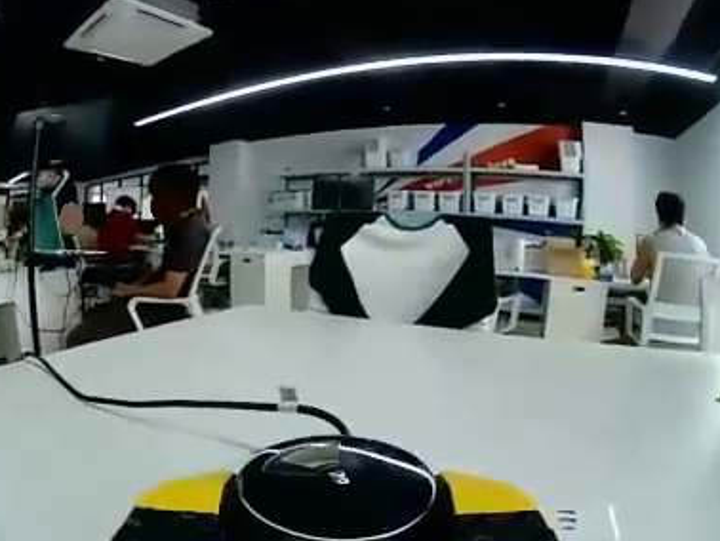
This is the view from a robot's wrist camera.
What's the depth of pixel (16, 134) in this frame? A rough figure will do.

From the lens, pixel (16, 134) is about 1375 mm away.

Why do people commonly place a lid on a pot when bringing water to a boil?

A lid traps heat and steam, so the water boils sooner.

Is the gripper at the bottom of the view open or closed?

It cannot be determined

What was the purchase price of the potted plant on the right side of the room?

The photo does not reveal what the plant cost.

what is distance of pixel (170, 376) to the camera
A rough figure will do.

From the look of it, pixel (170, 376) is 491 mm from the camera.

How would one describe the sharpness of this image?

Somewhat soft and blurry

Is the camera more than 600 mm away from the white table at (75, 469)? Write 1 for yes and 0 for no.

0

